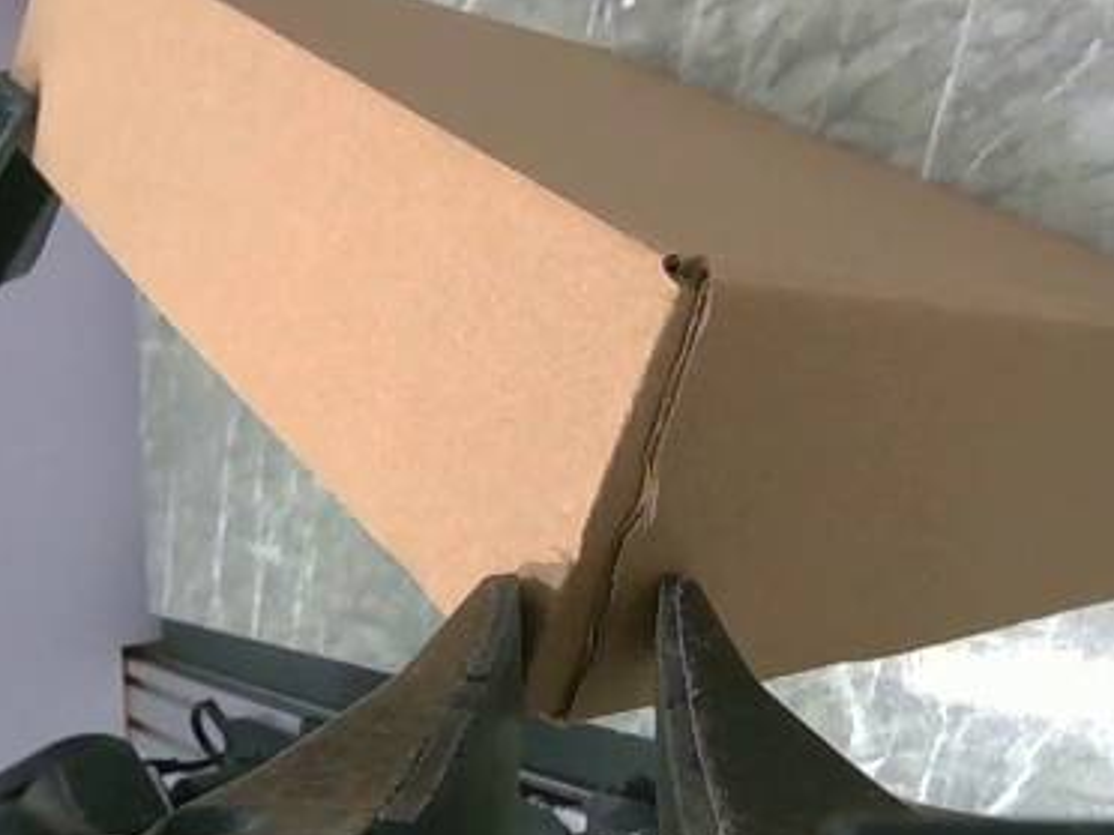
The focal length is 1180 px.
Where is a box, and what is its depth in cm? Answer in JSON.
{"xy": [600, 333], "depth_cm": 13.4}
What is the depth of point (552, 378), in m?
0.140
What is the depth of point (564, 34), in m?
0.431
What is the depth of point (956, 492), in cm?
17.7
